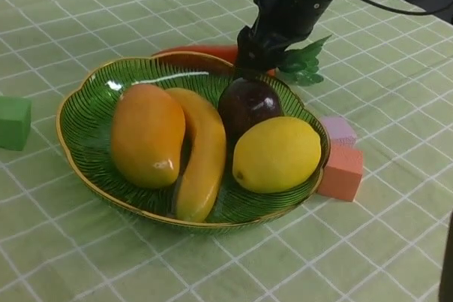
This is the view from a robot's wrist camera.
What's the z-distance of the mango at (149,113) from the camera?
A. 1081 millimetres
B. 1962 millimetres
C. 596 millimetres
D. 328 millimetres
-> C
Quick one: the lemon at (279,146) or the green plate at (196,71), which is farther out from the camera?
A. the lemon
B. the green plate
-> B
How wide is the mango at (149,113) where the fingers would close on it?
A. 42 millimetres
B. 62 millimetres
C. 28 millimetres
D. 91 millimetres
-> B
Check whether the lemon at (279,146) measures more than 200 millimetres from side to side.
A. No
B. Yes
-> A
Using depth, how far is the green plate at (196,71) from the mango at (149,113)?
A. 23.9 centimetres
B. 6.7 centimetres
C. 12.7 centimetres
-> C
